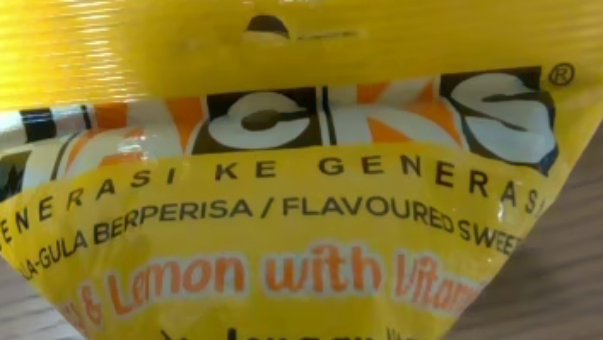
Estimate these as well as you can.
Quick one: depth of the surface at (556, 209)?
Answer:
approx. 15.3 centimeters
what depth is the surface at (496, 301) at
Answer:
approx. 15.6 centimeters
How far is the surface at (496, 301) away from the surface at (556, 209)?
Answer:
approx. 3.0 centimeters
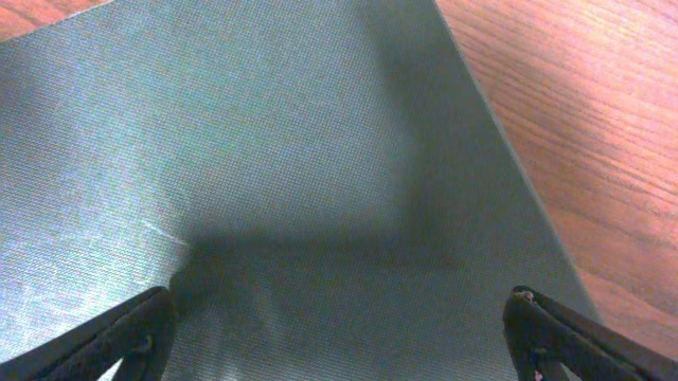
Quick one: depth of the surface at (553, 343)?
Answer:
approx. 7.4 centimeters
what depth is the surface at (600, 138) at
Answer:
approx. 21.0 centimeters
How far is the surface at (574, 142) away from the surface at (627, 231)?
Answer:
approx. 6.3 centimeters
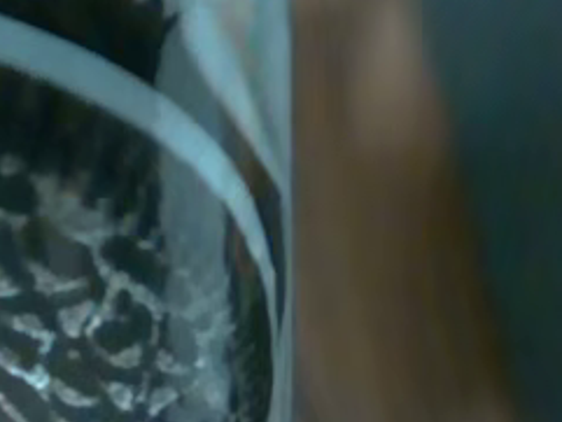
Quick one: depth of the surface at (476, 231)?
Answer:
approx. 18.8 centimeters
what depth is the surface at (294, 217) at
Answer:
approx. 17.5 centimeters
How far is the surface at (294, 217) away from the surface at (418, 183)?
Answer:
approx. 3.0 centimeters
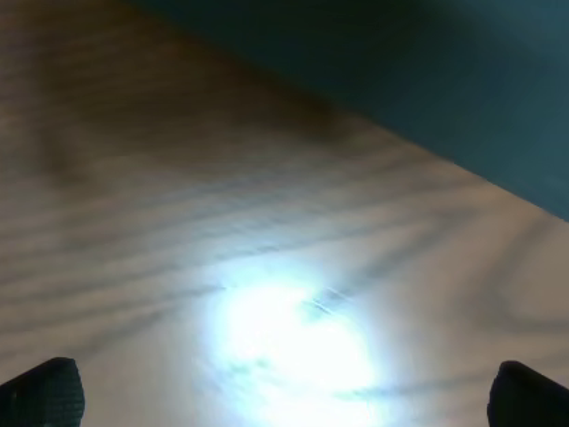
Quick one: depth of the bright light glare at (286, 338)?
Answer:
approx. 16.8 centimeters
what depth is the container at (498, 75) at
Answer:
approx. 15.7 centimeters
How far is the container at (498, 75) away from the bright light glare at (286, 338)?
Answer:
approx. 12.2 centimeters
